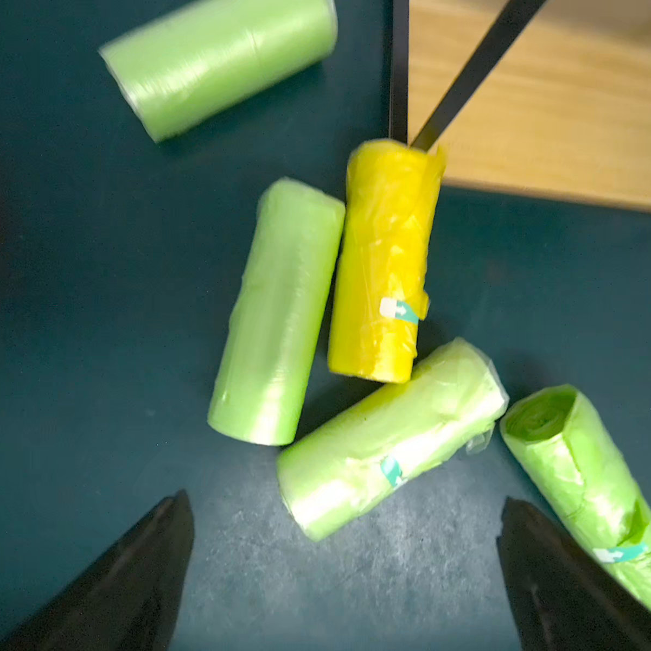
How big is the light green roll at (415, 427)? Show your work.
Actual span ≈ 13.7 cm
Edge pixels: (290, 510), (496, 374)
Apparent span = √((496 - 290)² + (510 - 374)²) = 247 px
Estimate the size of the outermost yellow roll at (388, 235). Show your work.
Actual span ≈ 13.0 cm
Edge pixels: (371, 379), (399, 143)
Apparent span = √((399 - 371)² + (379 - 143)²) = 238 px
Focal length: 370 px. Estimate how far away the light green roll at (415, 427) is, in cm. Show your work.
Distance from the camera = focal length × actual span / apparent span = 370 × 13.7 / 247 = 20.5 cm
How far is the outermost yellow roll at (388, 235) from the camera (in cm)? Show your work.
Distance from the camera = focal length × actual span / apparent span = 370 × 13.0 / 238 = 20.2 cm
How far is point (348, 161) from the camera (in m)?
0.261
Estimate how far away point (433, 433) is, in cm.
20.6
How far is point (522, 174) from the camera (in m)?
0.276
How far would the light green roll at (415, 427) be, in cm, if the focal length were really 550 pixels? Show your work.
Distance from the camera = focal length × actual span / apparent span = 550 × 13.7 / 247 = 30.5 cm
